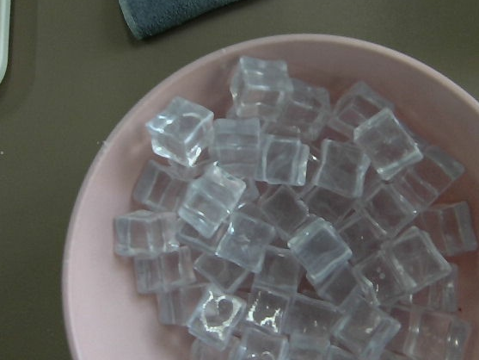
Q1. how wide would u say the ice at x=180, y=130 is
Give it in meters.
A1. 0.030 meters

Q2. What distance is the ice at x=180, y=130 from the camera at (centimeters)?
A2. 19.1 centimeters

